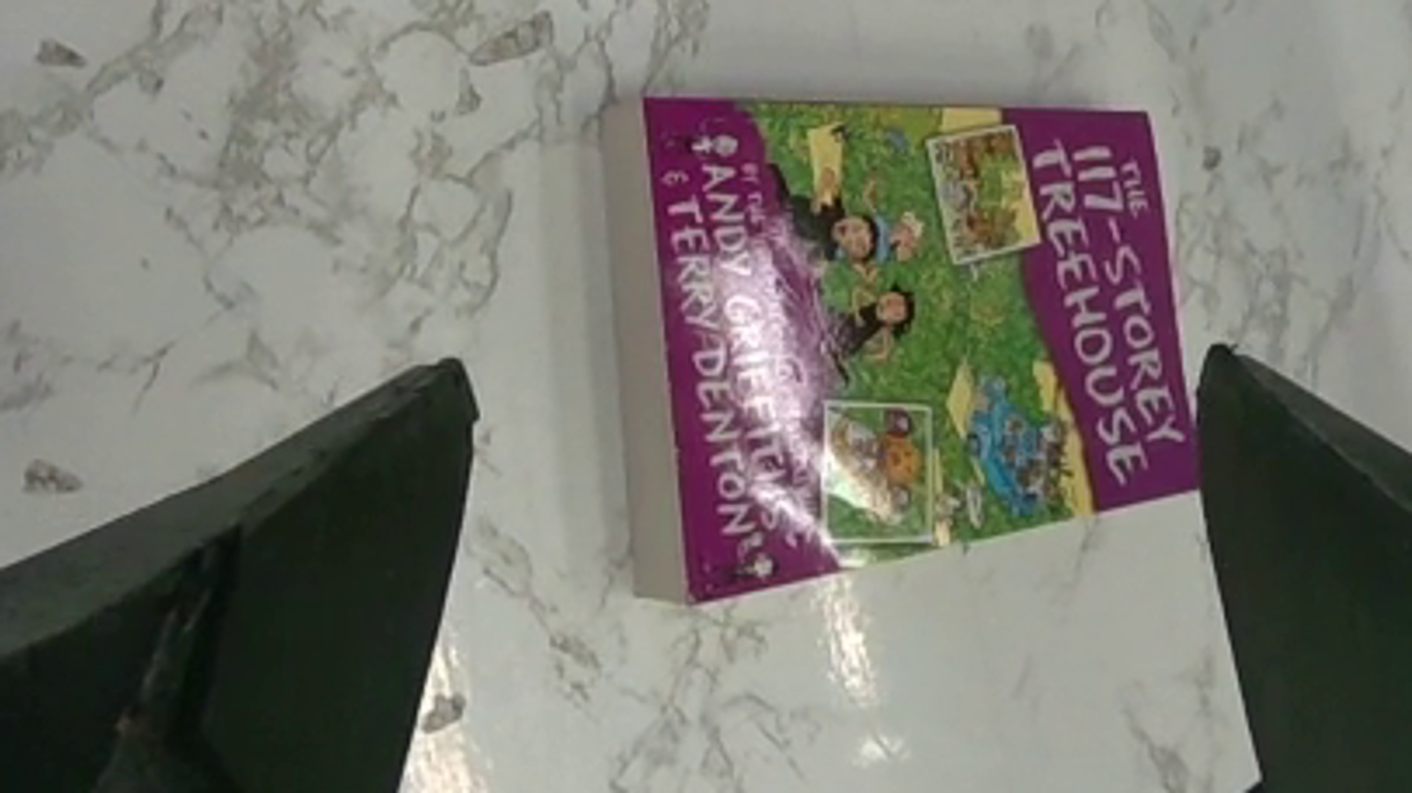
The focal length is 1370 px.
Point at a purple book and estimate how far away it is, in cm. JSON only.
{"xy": [902, 346], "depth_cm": 39.0}
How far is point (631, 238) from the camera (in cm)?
35.5
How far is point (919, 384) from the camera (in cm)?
39.2
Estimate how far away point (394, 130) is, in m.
0.33
